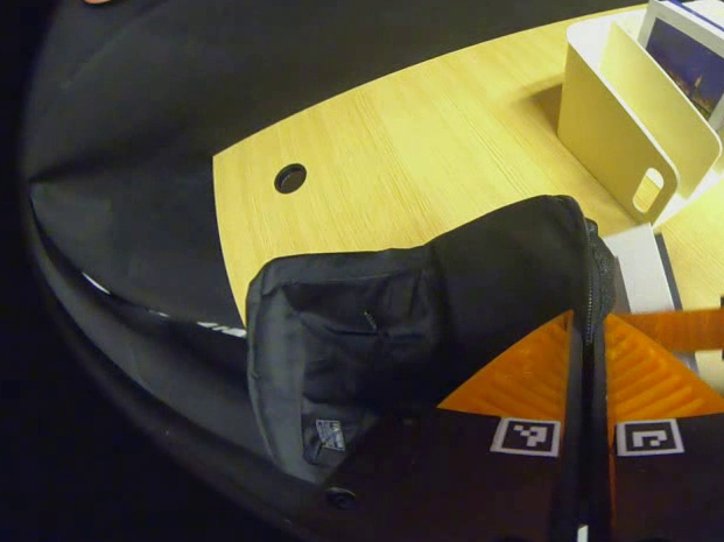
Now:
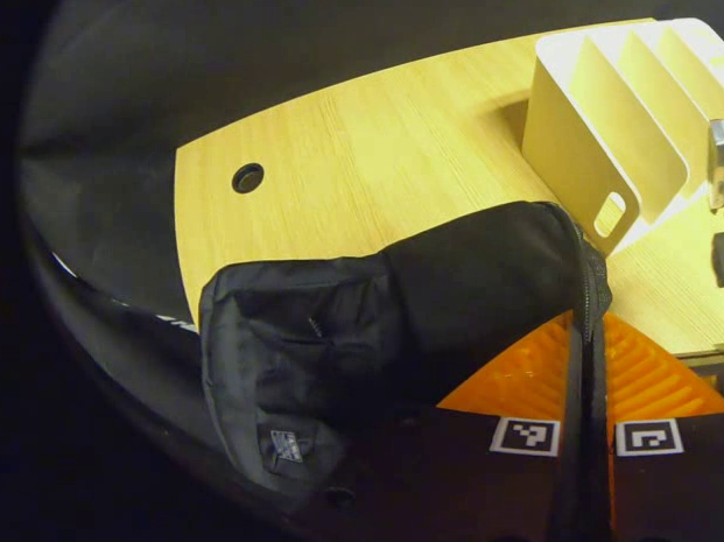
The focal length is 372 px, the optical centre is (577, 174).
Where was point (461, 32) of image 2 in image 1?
[488, 24]
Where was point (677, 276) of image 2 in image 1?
[713, 247]
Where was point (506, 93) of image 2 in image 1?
[537, 80]
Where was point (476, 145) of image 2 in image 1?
[513, 131]
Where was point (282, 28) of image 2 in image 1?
[312, 31]
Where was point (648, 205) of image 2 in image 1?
[684, 180]
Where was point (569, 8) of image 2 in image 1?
out of view
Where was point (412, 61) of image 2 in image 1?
[442, 55]
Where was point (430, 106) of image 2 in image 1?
[465, 97]
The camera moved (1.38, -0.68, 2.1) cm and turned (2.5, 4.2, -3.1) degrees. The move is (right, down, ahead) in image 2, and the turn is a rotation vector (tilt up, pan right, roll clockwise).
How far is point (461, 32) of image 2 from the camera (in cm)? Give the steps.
Match in image 1: (488, 24)
Lens distortion: too large to triangulate
Estimated depth ≈ 59.4 cm
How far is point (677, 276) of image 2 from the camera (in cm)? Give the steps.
Match in image 1: (713, 247)
Lens distortion: too large to triangulate
Estimated depth ≈ 47.1 cm
